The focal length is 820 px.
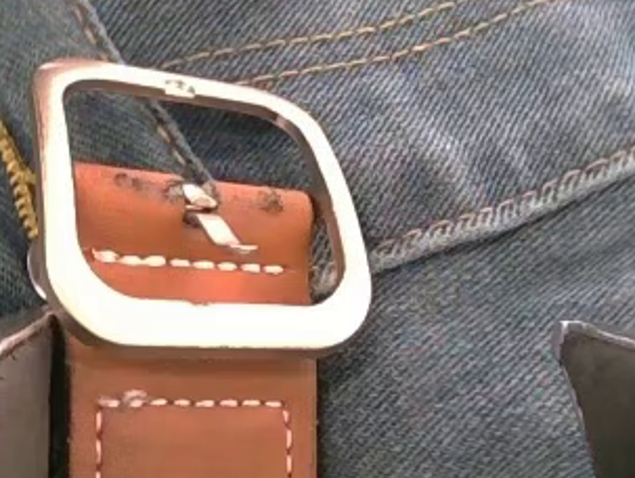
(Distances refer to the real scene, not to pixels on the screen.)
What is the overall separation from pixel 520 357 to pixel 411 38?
0.058 metres

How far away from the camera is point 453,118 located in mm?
137

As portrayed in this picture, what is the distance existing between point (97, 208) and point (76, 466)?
0.104 ft

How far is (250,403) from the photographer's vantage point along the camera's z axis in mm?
101

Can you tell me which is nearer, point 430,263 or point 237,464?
point 237,464

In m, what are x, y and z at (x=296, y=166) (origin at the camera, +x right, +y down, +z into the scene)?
(-0.003, -0.011, 0.130)

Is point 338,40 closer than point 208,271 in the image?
No

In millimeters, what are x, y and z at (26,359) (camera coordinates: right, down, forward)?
(-31, 13, 85)

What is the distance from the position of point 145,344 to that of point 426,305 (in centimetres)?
4.6

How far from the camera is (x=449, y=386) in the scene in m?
0.116

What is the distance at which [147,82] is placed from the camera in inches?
4.66

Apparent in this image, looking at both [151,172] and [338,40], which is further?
[338,40]

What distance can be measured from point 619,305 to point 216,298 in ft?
0.214

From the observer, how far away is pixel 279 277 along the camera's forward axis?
11.3cm

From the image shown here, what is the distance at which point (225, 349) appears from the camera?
10.0 centimetres

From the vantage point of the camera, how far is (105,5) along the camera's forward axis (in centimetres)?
12.8

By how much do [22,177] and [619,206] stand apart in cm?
9.4

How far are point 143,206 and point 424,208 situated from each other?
4.5cm

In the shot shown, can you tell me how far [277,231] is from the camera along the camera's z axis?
115 mm

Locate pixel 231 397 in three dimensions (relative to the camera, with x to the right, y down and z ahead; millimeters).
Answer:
(-11, 19, 101)

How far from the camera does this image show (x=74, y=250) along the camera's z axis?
9.6cm
